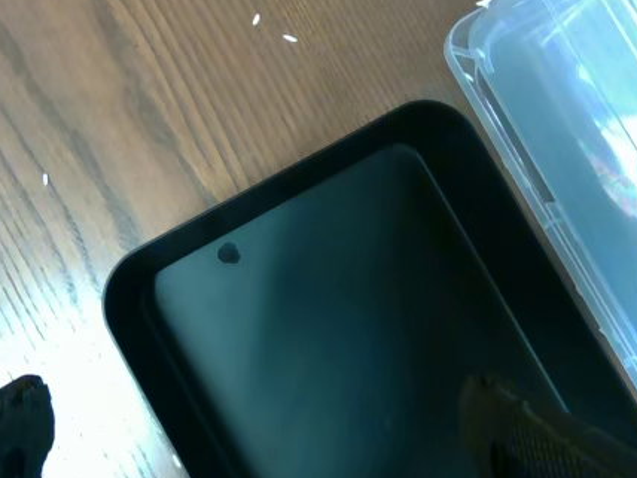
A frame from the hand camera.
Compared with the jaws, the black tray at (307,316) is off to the right.
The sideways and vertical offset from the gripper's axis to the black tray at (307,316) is 28 mm right and 79 mm down.
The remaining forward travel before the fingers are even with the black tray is 136 mm.
